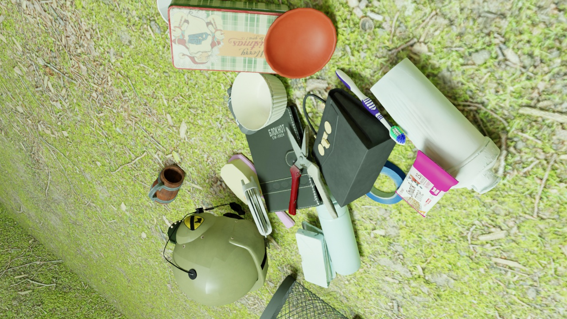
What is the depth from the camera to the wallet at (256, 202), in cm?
90.3
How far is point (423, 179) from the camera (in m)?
0.643
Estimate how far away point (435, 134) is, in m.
0.566
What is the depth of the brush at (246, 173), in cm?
100.0
